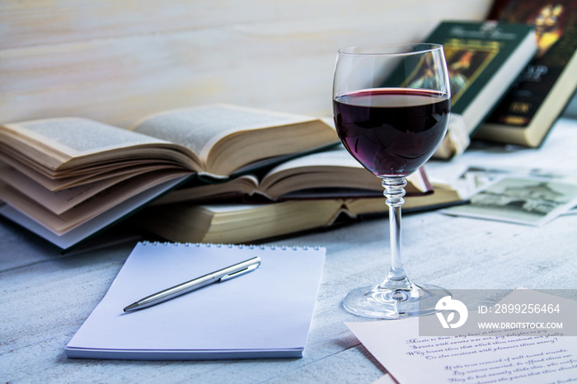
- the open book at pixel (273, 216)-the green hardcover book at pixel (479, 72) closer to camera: The open book.
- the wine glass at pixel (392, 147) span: 16.4cm.
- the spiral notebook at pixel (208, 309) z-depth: 57.5cm.
